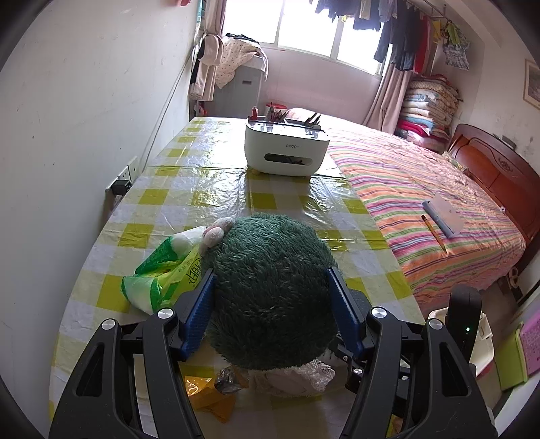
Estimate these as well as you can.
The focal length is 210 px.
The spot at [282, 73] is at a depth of 208.1 centimeters.
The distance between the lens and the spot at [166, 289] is 18.1 centimeters.
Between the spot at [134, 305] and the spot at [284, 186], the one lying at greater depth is the spot at [284, 186].
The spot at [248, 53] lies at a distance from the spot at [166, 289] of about 208.4 centimeters.
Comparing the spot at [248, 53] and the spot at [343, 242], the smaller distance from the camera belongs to the spot at [343, 242].
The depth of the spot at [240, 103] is 180.8 centimeters.
